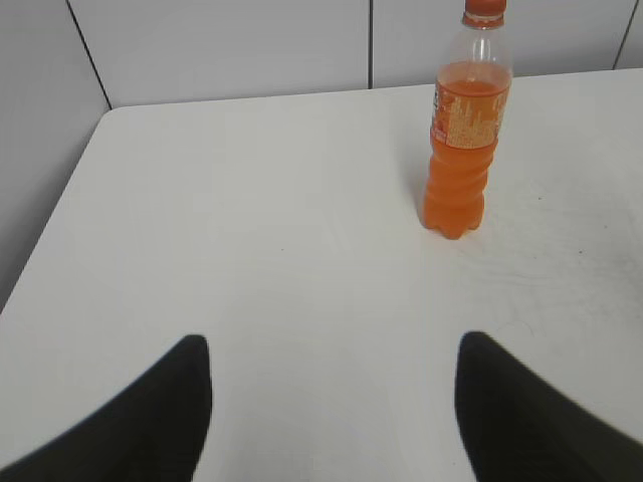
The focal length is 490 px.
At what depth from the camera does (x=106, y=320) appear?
44.0 centimetres

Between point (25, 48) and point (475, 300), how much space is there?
0.536m

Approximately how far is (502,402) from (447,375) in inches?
12.15

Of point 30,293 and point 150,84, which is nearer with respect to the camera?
point 30,293

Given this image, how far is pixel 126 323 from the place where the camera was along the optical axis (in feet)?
1.433

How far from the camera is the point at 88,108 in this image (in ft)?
2.194

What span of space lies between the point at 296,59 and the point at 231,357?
0.441 meters

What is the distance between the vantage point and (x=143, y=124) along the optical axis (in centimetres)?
67.9

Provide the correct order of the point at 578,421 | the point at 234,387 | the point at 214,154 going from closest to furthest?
1. the point at 578,421
2. the point at 234,387
3. the point at 214,154

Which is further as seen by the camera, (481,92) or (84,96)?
(84,96)

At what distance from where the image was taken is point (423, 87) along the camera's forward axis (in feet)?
2.293

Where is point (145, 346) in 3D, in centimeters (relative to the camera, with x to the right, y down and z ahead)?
(-14.8, 10.3, 41.8)

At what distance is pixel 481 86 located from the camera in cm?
38.7

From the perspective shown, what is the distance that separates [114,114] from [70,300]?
0.334 meters

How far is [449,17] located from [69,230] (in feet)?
1.765

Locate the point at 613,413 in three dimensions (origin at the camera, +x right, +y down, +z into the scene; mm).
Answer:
(207, 134, 354)

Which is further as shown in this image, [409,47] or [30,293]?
[409,47]

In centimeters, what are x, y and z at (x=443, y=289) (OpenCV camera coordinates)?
(10.9, 5.8, 44.2)

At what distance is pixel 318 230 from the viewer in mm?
506

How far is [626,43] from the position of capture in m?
0.703

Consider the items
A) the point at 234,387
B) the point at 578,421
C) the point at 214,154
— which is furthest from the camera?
the point at 214,154

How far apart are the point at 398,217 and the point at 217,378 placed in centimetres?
24.0

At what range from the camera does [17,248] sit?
1.740 ft
